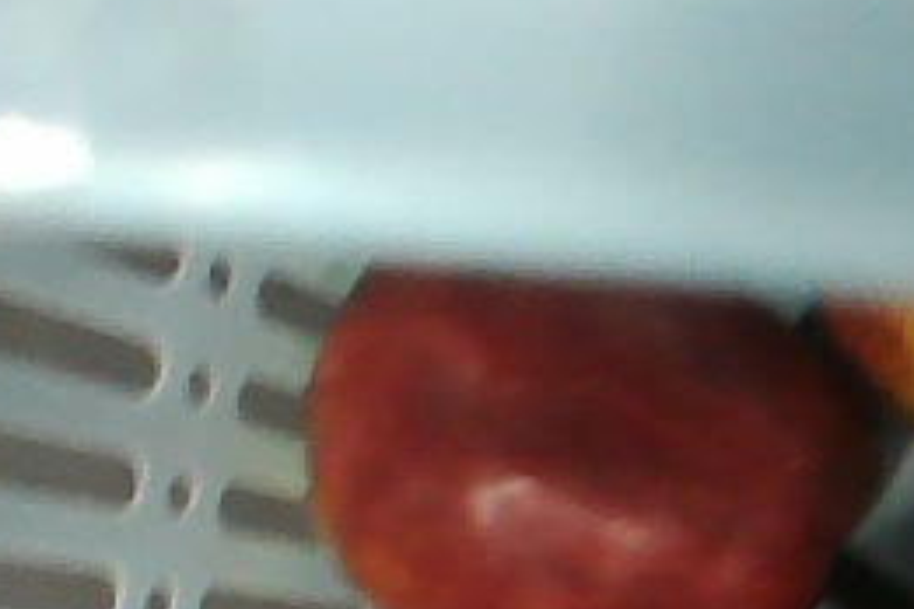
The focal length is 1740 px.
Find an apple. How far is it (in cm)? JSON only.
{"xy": [604, 488], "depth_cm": 23.5}
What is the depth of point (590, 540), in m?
0.234
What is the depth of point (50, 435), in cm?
22.5
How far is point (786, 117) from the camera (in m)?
0.073
